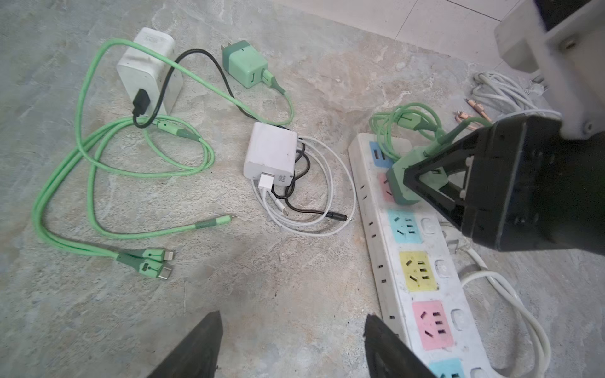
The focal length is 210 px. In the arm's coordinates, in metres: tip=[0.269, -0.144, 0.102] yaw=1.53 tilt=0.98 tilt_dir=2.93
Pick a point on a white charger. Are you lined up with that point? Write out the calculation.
White charger: pixel (270, 152)
Going straight down, the gripper lands at: (260, 323)
Offset right in the picture: about -0.005 m (as if seen from straight overhead; perspective puts the point's pixel right of the landing spot)
Offset up in the picture: about 0.142 m
Picture right, in the arm's axes = (cos(yaw), sin(yaw)) = (cos(1.53), sin(1.53)) = (0.041, 0.999)
Picture up, in the arm's axes = (-sin(yaw), cos(yaw)) = (-0.999, 0.041)
Move = offset right * picture right + offset up * picture up = -0.005 * (0.041, 0.999) + 0.142 * (-0.999, 0.041) = (-0.142, 0.001) m
New position = tip + move = (0.269, -0.144) + (-0.142, 0.001) = (0.127, -0.143) m
Distance to move = sqrt((-0.142)^2 + 0.001^2) = 0.142 m
Lined up (within 0.02 m)? 0.142 >= 0.02, so no
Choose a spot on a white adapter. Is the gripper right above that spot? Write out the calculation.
White adapter: pixel (150, 65)
Going straight down, the gripper lands at: (260, 323)
Offset right in the picture: about -0.119 m
Offset up in the picture: about 0.191 m
Picture right, in the arm's axes = (cos(yaw), sin(yaw)) = (cos(1.53), sin(1.53)) = (0.041, 0.999)
Picture up, in the arm's axes = (-sin(yaw), cos(yaw)) = (-0.999, 0.041)
Move = offset right * picture right + offset up * picture up = -0.119 * (0.041, 0.999) + 0.191 * (-0.999, 0.041) = (-0.196, -0.111) m
New position = tip + move = (0.269, -0.144) + (-0.196, -0.111) = (0.073, -0.255) m
Distance to move = sqrt((-0.196)^2 + (-0.111)^2) = 0.225 m
Lined up (within 0.02 m)? 0.225 >= 0.02, so no
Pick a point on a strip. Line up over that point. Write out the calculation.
Strip: pixel (372, 209)
Going straight down, the gripper lands at: (260, 323)
Offset right in the picture: about 0.108 m
Offset up in the picture: about 0.097 m
Picture right, in the arm's axes = (cos(yaw), sin(yaw)) = (cos(1.53), sin(1.53)) = (0.041, 0.999)
Picture up, in the arm's axes = (-sin(yaw), cos(yaw)) = (-0.999, 0.041)
Move = offset right * picture right + offset up * picture up = 0.108 * (0.041, 0.999) + 0.097 * (-0.999, 0.041) = (-0.092, 0.112) m
New position = tip + move = (0.269, -0.144) + (-0.092, 0.112) = (0.177, -0.032) m
Distance to move = sqrt((-0.092)^2 + 0.112^2) = 0.145 m
Lined up already (within 0.02 m)? 0.145 >= 0.02, so no
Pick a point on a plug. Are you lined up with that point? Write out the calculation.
Plug: pixel (402, 183)
Going straight down, the gripper lands at: (260, 323)
Offset right in the picture: about 0.133 m
Offset up in the picture: about 0.120 m
Picture right, in the arm's axes = (cos(yaw), sin(yaw)) = (cos(1.53), sin(1.53)) = (0.041, 0.999)
Picture up, in the arm's axes = (-sin(yaw), cos(yaw)) = (-0.999, 0.041)
Move = offset right * picture right + offset up * picture up = 0.133 * (0.041, 0.999) + 0.120 * (-0.999, 0.041) = (-0.114, 0.138) m
New position = tip + move = (0.269, -0.144) + (-0.114, 0.138) = (0.155, -0.006) m
Distance to move = sqrt((-0.114)^2 + 0.138^2) = 0.179 m
Lined up (within 0.02 m)? 0.179 >= 0.02, so no
